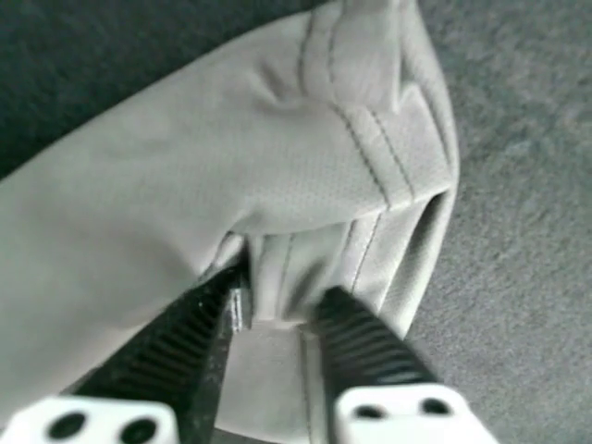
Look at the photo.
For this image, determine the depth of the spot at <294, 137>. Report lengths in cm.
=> About 12.8 cm.
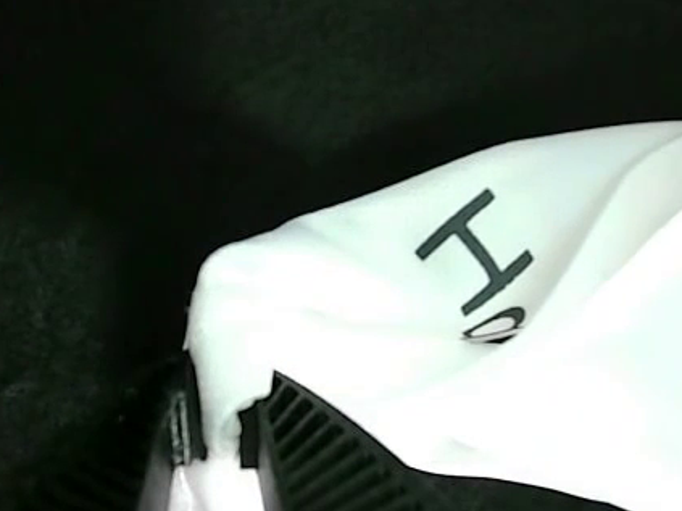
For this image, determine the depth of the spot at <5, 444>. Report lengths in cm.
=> About 17.0 cm.
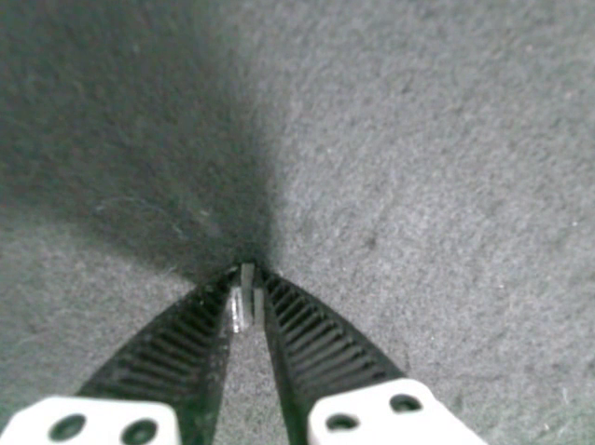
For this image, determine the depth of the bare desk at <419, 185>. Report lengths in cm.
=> About 13.9 cm.
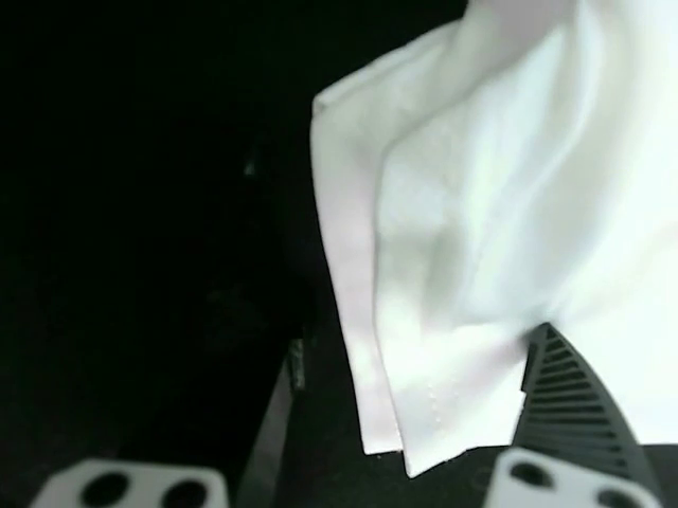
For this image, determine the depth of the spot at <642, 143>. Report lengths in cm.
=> About 10.3 cm.
